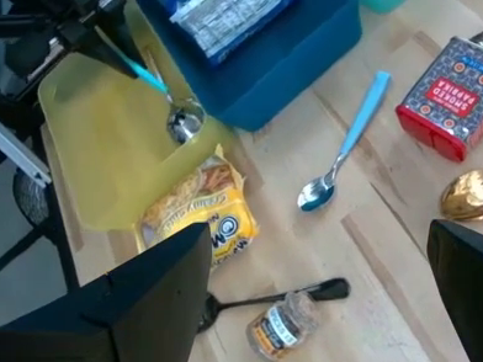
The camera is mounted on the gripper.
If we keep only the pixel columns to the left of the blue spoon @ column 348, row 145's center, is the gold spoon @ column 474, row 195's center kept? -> no
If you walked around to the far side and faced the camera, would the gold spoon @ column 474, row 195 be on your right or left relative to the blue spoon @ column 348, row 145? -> left
